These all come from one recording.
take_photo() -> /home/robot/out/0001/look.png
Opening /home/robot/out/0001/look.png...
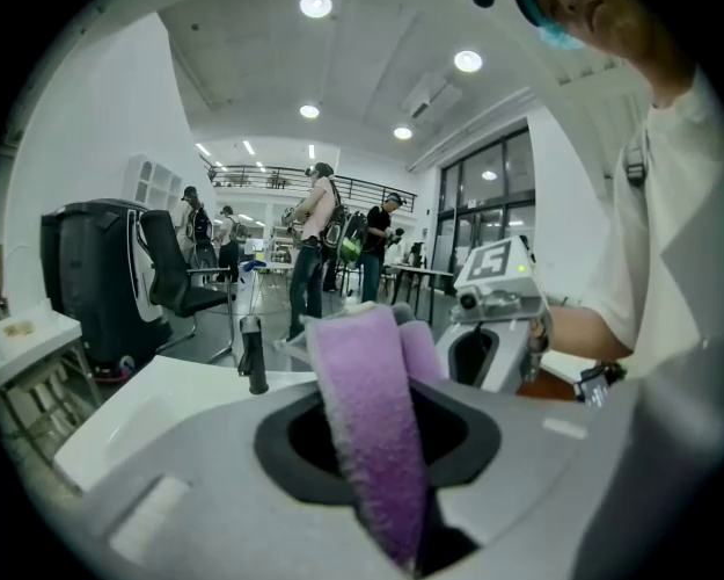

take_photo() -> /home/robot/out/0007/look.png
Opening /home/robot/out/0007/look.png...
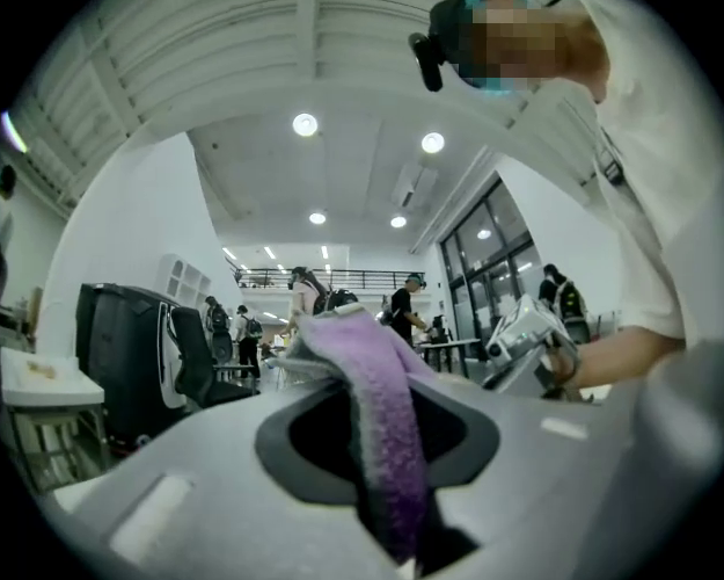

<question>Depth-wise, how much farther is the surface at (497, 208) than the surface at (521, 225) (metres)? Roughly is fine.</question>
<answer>0.6</answer>
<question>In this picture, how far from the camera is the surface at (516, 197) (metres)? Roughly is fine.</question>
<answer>2.6</answer>
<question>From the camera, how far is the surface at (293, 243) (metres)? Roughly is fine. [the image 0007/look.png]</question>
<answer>6.6</answer>
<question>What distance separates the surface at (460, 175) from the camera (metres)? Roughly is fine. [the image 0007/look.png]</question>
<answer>4.1</answer>
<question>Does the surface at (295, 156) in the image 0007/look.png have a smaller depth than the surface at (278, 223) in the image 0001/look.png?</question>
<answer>yep</answer>
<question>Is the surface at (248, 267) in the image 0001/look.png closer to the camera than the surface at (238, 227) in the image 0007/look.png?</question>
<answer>yep</answer>
